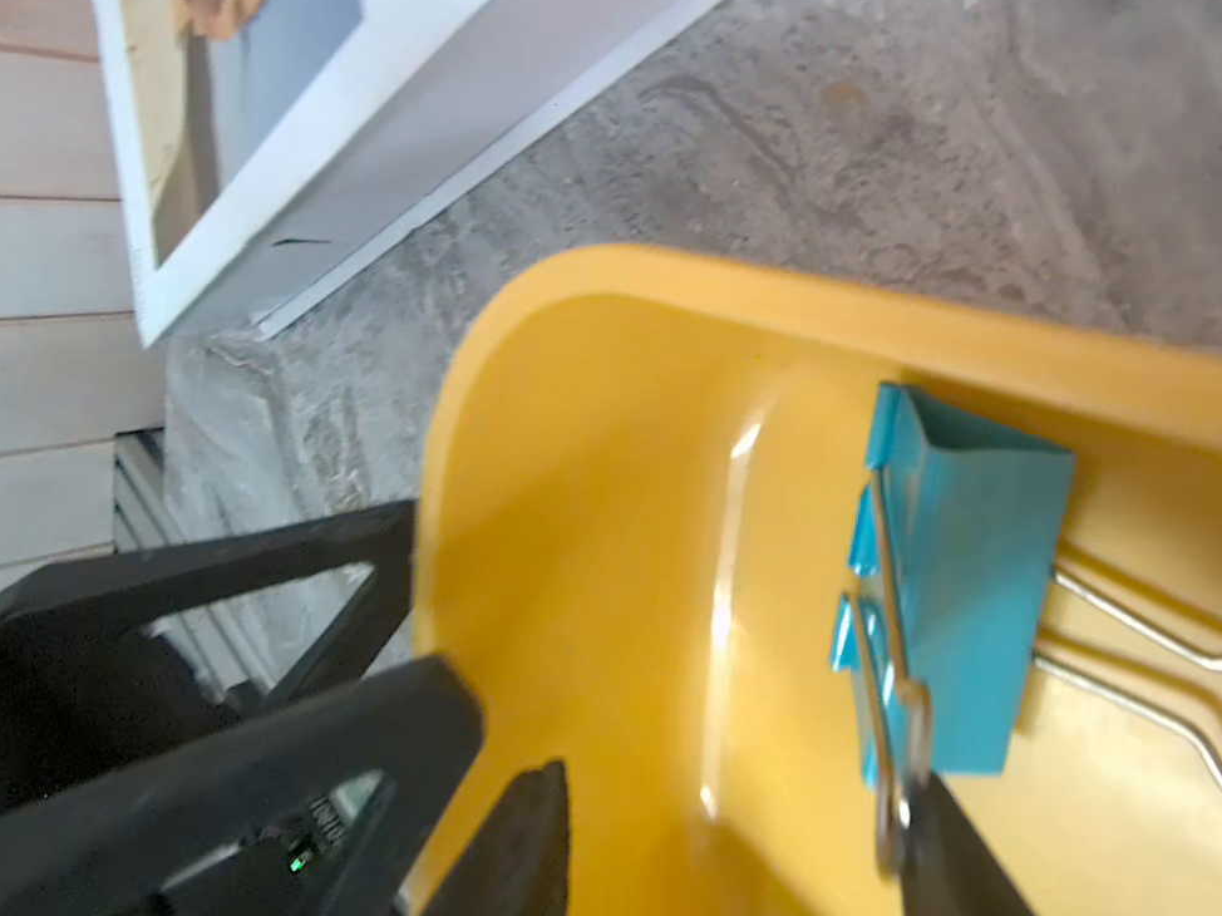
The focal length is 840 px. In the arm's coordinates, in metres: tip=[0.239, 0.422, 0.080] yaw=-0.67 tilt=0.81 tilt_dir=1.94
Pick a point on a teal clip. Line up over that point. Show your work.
Teal clip: pixel (979, 580)
Spot straight below the gripper: (910, 691)
Error right in the image ≈ 0.009 m
Error up in the image ≈ 0.016 m
Image right, in the arm's axes = (cos(yaw), sin(yaw)) = (cos(-0.67), sin(-0.67)) = (0.784, -0.621)
Image up, in the arm's axes = (-sin(yaw), cos(yaw)) = (0.621, 0.784)
Move = error right × image right + error up × image up = 0.009 × (0.784, -0.621) + 0.016 × (0.621, 0.784) = (0.017, 0.007) m
Goal = tip + move = (0.239, 0.422) + (0.017, 0.007) = (0.256, 0.429) m
Length of the move = √(0.017² + 0.007²) = 0.018 m
Lined up to begin with (within 0.02 m)? 0.018 < 0.02, so yes
